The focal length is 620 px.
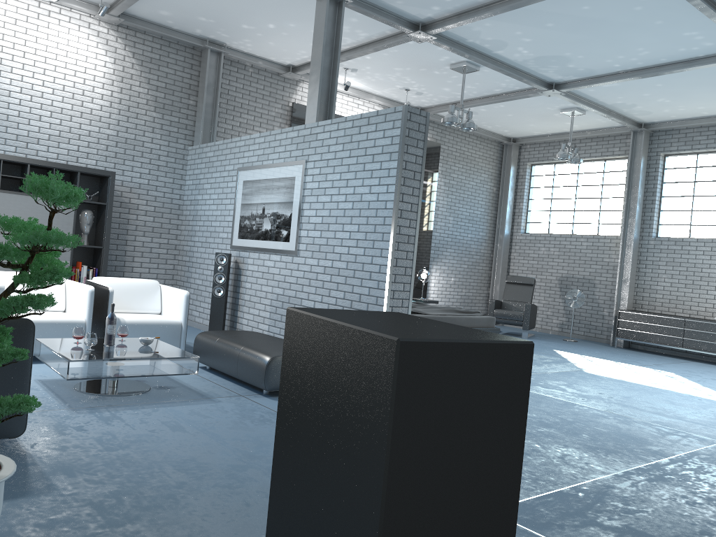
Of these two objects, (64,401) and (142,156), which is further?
(142,156)

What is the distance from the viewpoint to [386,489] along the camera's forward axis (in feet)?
1.71

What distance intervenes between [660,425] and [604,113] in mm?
6599

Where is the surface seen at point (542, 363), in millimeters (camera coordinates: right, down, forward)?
(2375, 1230, 7994)

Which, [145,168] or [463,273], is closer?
[145,168]

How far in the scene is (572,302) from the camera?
12.1 m

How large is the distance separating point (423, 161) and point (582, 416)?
2.57m

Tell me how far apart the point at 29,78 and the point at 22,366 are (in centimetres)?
572

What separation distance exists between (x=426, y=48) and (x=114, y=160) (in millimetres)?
4412

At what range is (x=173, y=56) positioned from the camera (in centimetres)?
866

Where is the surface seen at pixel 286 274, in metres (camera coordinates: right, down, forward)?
(-0.78, 0.06, 6.72)

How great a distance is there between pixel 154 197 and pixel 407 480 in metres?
8.68

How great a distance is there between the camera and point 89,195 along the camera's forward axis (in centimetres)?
769

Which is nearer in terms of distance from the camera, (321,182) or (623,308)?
(321,182)

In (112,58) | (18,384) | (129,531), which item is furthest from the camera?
(112,58)

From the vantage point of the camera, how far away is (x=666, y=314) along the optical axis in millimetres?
10622

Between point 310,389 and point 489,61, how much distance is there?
27.6 feet

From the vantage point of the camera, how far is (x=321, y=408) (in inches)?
24.8

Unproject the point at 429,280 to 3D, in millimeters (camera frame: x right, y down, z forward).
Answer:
(1413, 241, 12228)

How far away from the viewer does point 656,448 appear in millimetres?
4305

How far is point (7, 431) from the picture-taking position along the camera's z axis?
3117 mm

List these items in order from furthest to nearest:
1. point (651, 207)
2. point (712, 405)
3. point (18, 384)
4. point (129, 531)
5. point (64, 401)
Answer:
point (651, 207) → point (712, 405) → point (64, 401) → point (18, 384) → point (129, 531)

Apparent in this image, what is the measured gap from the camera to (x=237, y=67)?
30.5 feet
